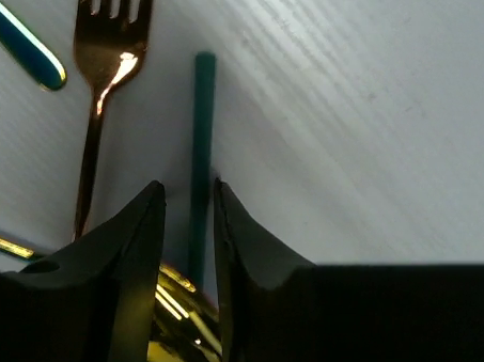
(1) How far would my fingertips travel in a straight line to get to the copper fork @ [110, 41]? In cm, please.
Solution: 5.7 cm
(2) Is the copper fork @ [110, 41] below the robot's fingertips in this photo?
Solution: no
